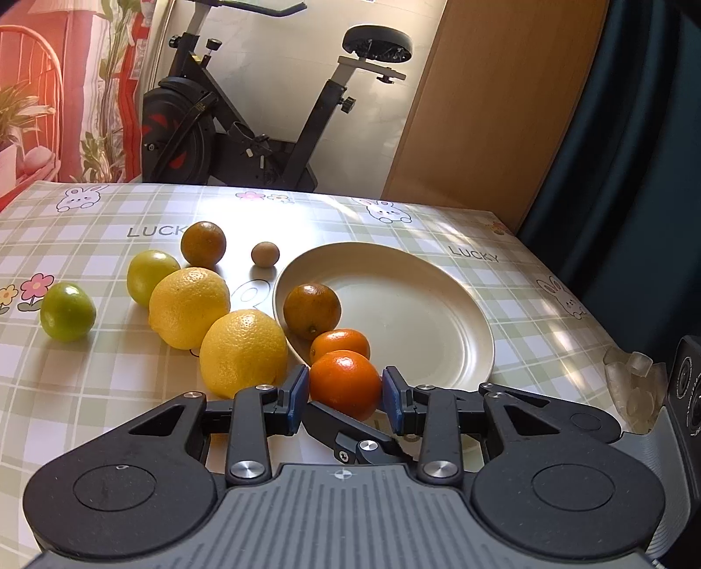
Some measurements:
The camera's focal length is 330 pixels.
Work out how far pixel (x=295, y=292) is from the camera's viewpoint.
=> Its depth is about 23.8 cm.
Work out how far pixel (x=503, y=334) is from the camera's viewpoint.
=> Its depth is about 32.5 cm.
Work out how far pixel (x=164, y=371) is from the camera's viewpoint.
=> Its depth is about 20.3 cm.
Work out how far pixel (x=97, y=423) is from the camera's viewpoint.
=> Its depth is about 15.6 cm.
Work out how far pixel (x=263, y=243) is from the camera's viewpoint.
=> Its depth is about 30.6 cm.
